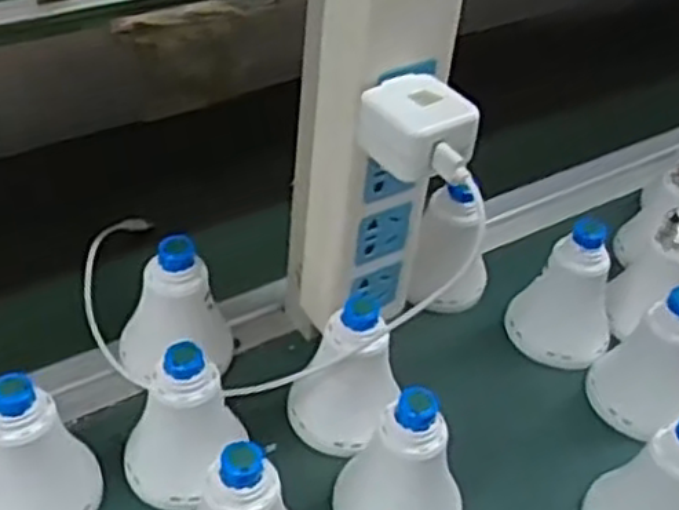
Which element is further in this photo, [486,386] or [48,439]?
[486,386]

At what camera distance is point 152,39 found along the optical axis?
0.687 meters

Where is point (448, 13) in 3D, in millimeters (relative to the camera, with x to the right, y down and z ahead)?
(50, -110, 408)

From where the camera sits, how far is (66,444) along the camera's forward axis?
44.5 cm

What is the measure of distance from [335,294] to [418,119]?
14.2 cm

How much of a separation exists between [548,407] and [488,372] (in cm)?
4.3

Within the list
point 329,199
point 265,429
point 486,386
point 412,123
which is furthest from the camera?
point 486,386

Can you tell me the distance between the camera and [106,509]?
0.461 metres

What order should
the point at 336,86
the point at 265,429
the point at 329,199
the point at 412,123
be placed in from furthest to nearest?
the point at 265,429 → the point at 329,199 → the point at 336,86 → the point at 412,123

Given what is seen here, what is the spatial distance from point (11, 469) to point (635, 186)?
0.498 metres

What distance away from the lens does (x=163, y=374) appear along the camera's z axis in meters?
0.438

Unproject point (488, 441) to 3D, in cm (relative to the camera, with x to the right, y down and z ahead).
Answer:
(8.8, 11.0, 53.8)

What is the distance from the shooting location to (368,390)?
1.561 feet

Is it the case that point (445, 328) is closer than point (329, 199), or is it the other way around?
point (329, 199)

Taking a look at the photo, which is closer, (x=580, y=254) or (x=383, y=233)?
(x=383, y=233)

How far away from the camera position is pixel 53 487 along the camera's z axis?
0.439m

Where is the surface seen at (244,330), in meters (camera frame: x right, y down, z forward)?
(-0.059, 0.047, 0.562)

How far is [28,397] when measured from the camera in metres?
0.413

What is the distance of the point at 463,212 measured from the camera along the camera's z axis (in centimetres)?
55.4

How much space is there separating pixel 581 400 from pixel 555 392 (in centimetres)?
1.6

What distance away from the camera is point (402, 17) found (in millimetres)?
391

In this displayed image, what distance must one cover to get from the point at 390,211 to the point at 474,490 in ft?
0.566

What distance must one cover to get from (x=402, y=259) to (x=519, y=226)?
308 mm
